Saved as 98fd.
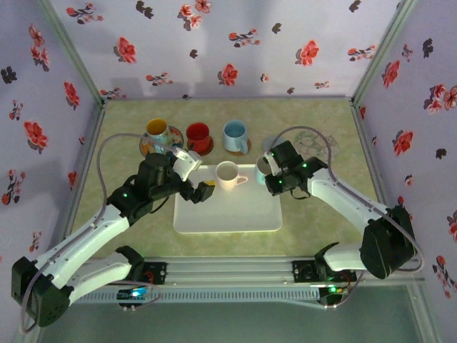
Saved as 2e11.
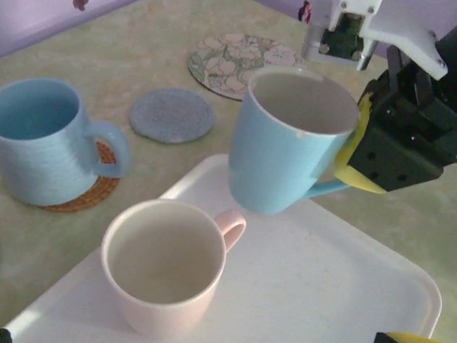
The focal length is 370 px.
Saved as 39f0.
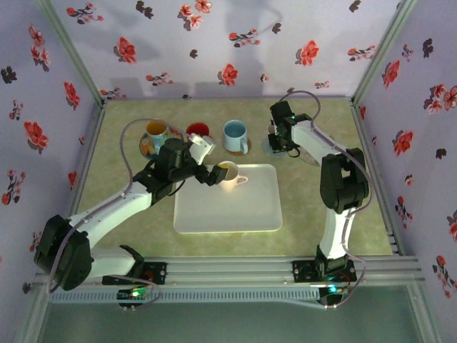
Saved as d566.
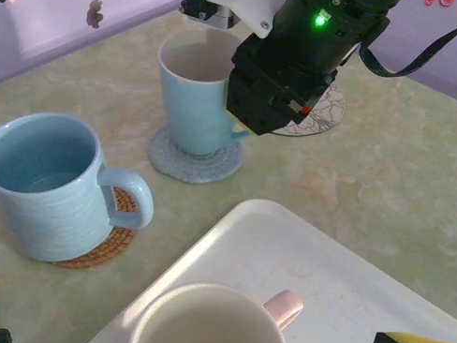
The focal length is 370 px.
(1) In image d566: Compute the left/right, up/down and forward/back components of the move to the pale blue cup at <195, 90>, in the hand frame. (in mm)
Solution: 2 mm to the right / 10 mm up / 254 mm forward
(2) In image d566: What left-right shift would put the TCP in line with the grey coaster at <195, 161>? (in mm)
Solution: 3 mm to the right
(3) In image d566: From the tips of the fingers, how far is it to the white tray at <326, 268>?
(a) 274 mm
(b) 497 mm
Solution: a
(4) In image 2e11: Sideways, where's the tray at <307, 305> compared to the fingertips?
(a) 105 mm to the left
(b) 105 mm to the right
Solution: b
